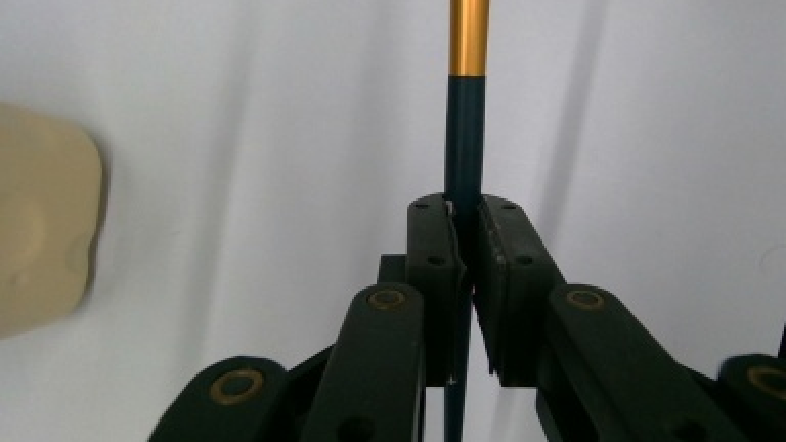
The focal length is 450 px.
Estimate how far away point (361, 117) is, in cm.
17.4
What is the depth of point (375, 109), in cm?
17.4
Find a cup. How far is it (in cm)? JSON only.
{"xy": [39, 234], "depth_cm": 14.9}
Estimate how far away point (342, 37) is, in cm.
17.3
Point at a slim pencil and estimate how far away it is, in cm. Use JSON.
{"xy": [465, 119], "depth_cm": 8.5}
